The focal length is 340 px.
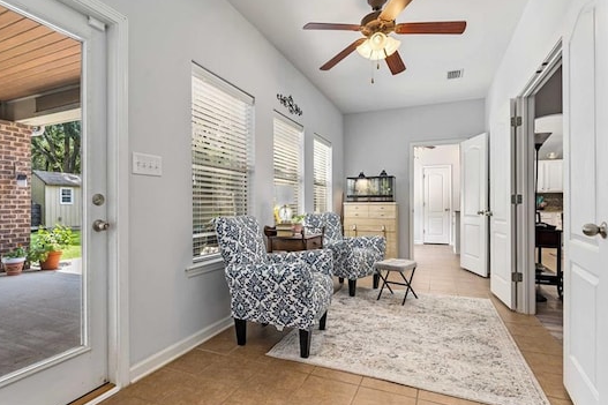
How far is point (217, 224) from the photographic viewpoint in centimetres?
246

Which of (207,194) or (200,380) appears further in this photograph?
(207,194)

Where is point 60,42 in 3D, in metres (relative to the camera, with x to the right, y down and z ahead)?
(-1.26, -0.83, 1.70)

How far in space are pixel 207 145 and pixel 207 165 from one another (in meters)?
0.16

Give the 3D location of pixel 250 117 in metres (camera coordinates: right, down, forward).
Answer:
(-0.54, -0.85, 3.39)

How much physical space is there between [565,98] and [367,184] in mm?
4320

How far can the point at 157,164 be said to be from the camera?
7.13 ft

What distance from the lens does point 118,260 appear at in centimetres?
185

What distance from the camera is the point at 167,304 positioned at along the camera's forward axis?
7.27ft

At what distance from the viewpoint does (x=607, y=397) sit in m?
1.33

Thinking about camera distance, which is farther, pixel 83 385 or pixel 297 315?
pixel 297 315

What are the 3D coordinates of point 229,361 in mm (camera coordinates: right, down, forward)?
(-503, 1061, 2189)

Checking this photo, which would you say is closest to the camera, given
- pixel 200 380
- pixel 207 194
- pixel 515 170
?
pixel 200 380

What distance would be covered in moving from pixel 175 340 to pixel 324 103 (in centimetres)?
442

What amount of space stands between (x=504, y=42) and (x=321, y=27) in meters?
2.43

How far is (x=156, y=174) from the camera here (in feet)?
7.09

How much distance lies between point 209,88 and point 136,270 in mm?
1622

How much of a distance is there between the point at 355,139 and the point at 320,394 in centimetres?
543

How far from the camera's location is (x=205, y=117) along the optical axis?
109 inches

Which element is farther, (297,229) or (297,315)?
(297,229)

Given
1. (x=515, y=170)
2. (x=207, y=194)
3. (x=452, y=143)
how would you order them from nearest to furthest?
(x=207, y=194)
(x=515, y=170)
(x=452, y=143)

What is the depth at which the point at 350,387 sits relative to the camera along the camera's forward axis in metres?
1.91

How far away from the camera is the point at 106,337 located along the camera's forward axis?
184 centimetres
